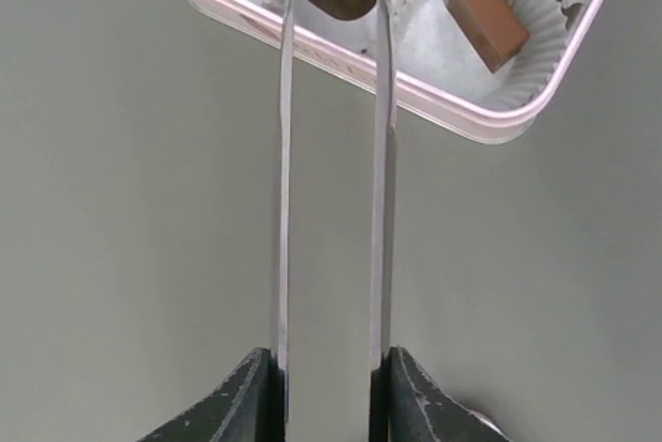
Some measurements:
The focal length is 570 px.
**Question:** How far does the chocolate at [483, 15] sit from the gripper fingertips?
**Answer:** 159 millimetres

